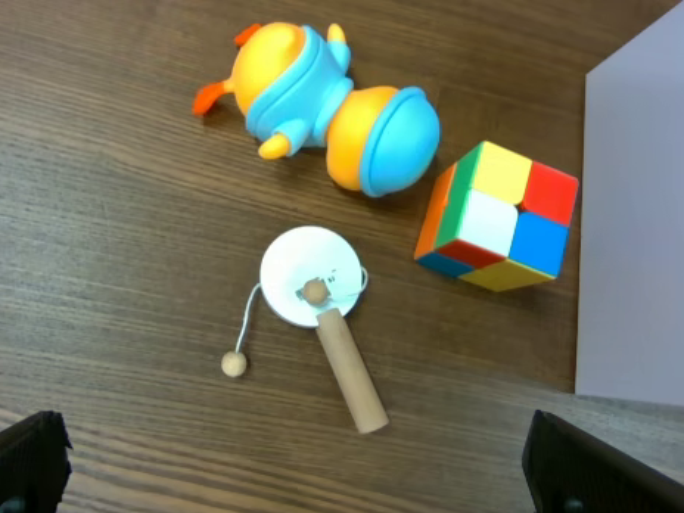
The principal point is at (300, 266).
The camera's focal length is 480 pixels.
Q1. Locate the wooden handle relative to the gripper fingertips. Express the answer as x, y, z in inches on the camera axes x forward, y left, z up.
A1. (4.9, -1.0, -0.8)

